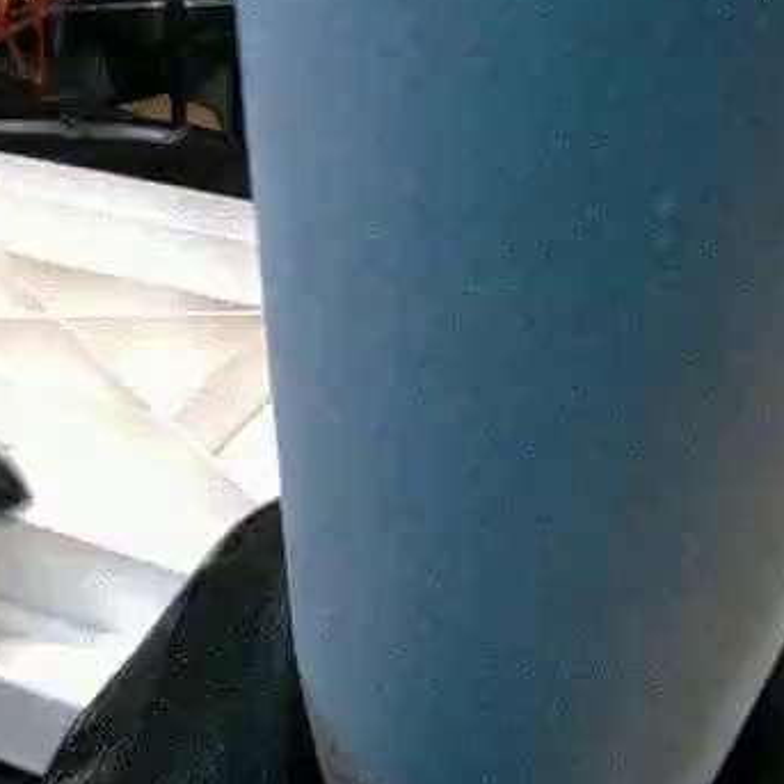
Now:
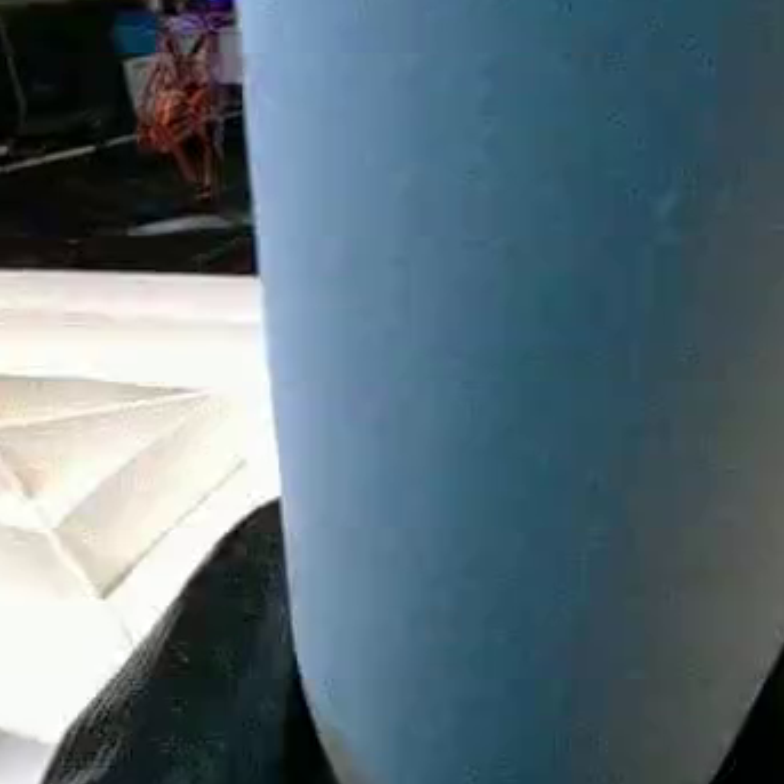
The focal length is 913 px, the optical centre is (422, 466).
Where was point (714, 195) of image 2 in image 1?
on the gripper
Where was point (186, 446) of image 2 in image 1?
[60, 358]
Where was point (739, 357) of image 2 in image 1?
on the gripper
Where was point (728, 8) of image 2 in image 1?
on the gripper
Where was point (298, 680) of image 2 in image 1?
on the gripper
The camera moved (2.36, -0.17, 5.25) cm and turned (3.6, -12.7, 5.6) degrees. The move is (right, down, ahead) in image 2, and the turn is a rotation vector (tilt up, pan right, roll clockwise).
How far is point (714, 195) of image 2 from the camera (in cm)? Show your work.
Match in image 1: it moves with the camera, so can't triangulate
Estimated depth ~ 4.0 cm
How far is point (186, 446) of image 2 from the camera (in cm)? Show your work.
Match in image 1: (60, 358)
Lens distortion: small
Without the rotation = (60, 358) rotated by (-3.6, 12.7, -5.6) degrees = (274, 445)
Parallax in x = 274 - 186 = 88 px
Pixels from centre = 274 - 422 = -148 px
Depth = (focal length * move right - pixels from centre * move ahead) / parallax = (913 * 2.36 - (-148) * 5.25) / 88 = (2154.68 - (-777)) / 88 = 2931.68 / 88 = 33.3 cm
